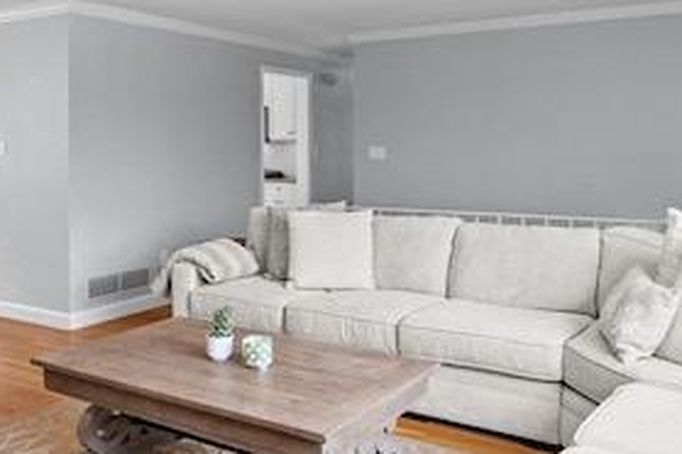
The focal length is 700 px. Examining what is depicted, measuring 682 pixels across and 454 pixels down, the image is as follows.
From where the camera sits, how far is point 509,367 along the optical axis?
318 centimetres

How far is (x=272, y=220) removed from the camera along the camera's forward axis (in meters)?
4.45

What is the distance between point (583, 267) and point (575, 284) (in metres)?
0.09

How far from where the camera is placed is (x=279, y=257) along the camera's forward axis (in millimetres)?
4355

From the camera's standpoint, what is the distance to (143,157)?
549 centimetres

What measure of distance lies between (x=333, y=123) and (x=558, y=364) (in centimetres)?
549

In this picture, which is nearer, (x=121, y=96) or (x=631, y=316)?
(x=631, y=316)

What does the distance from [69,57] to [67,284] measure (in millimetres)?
1610

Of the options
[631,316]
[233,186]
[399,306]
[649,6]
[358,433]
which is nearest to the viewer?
[358,433]

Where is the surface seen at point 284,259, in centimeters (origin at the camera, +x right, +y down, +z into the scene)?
(-35, 18, 433)

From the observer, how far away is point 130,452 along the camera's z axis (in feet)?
9.68

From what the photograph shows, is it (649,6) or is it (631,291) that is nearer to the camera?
(631,291)

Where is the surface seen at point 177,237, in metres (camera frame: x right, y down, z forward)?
(-1.37, 0.07, 5.87)

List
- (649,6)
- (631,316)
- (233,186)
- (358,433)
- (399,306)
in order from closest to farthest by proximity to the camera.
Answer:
(358,433) → (631,316) → (399,306) → (649,6) → (233,186)

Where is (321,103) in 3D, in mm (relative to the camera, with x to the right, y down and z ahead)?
(-231, -1433, 7937)

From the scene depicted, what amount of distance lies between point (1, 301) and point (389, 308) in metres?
3.37

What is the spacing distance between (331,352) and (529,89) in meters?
3.57

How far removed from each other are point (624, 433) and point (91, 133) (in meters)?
4.13

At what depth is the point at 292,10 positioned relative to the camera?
17.1ft

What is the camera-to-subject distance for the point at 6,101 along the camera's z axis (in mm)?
5241

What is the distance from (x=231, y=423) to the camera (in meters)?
2.26

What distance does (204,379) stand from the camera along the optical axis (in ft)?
8.25
